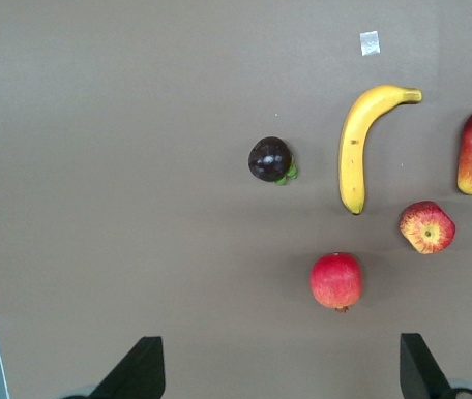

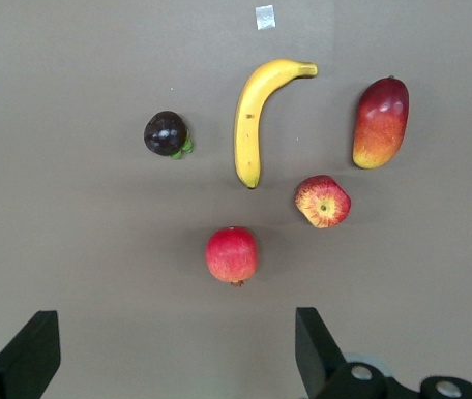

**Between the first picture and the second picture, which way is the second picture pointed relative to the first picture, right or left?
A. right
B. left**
A

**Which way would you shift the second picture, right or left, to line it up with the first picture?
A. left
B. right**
B

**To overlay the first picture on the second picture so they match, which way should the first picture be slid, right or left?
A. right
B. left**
B

